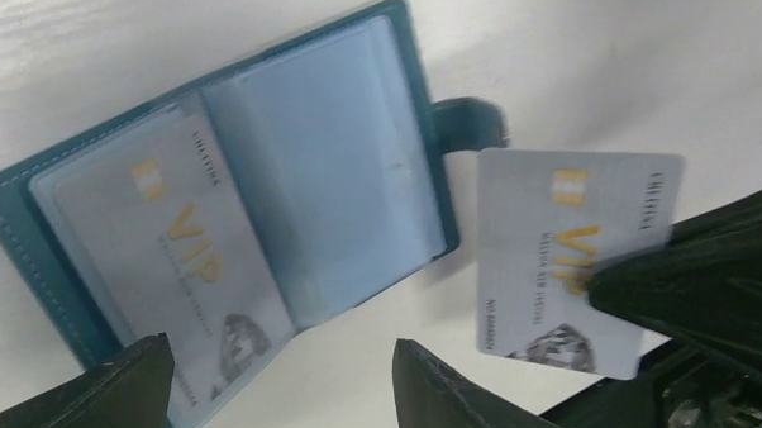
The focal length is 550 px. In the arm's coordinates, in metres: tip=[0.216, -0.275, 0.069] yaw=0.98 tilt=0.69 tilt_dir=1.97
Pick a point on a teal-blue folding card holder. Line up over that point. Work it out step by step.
Teal-blue folding card holder: pixel (327, 166)
Where the gripper would land: (235, 296)
Gap right in the picture ~ 0.038 m
Gap up in the picture ~ 0.041 m
Picture right, in the arm's axes = (cos(yaw), sin(yaw)) = (cos(0.98), sin(0.98)) = (0.557, 0.830)
Picture up, in the arm's axes = (-sin(yaw), cos(yaw)) = (-0.830, 0.557)
Move = gap right * picture right + gap up * picture up = 0.038 * (0.557, 0.830) + 0.041 * (-0.830, 0.557) = (-0.013, 0.054) m
Goal = tip + move = (0.216, -0.275) + (-0.013, 0.054) = (0.203, -0.221) m
Distance to move = sqrt((-0.013)**2 + 0.054**2) = 0.056 m
Lined up already (within 0.02 m)? 0.056 >= 0.02, so no
